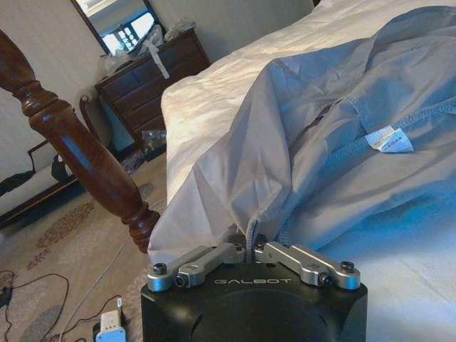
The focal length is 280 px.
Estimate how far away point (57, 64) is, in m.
3.11
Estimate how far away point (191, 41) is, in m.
2.91
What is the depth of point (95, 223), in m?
2.27
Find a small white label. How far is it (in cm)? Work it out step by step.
Location: (388, 140)
Edge pixels: (389, 126), (389, 152)
Size in pixels = 152 - 126 = 26 px
Actual size ≈ 2.5 cm
Depth = focal length * actual size / size in pixels = 280 * 2.5 / 26 = 26.9 cm
